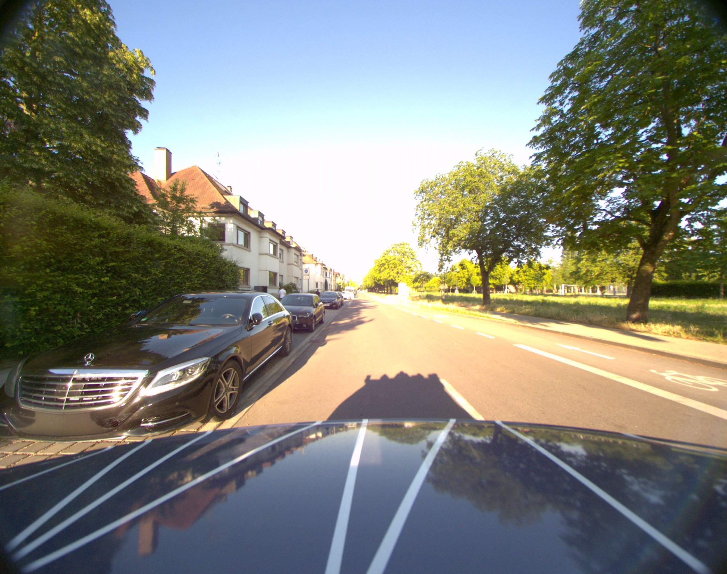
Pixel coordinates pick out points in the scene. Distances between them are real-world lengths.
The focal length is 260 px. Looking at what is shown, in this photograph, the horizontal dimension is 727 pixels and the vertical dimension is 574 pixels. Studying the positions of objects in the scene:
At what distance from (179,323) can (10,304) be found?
2.59 meters

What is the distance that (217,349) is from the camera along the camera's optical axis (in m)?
3.24

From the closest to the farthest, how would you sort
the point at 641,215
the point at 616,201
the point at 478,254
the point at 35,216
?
the point at 35,216 → the point at 641,215 → the point at 616,201 → the point at 478,254

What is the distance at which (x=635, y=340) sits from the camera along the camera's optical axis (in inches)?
277

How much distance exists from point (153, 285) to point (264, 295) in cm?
1477

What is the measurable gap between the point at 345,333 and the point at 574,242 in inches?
348

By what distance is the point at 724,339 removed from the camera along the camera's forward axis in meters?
6.48

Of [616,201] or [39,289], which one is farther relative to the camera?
[616,201]

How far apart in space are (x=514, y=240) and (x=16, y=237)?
70.8ft

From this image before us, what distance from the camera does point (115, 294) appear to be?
620cm

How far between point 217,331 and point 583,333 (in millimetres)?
10331

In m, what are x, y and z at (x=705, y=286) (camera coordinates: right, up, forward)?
(39.44, 0.05, 29.42)

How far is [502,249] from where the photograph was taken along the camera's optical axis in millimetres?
18004

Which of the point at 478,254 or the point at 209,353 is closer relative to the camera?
the point at 209,353

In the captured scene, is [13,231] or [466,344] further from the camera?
[466,344]

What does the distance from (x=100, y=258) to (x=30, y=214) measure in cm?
136

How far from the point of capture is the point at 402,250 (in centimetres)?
5537

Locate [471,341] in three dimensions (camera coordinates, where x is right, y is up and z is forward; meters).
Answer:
(3.28, -1.68, 7.81)

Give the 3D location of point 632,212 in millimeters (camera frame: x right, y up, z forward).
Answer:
(10262, 2821, 9792)

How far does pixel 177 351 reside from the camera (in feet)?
9.99

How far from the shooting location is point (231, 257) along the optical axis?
730 inches

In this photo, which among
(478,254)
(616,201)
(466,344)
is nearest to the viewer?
(466,344)

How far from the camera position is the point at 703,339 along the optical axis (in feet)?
21.5
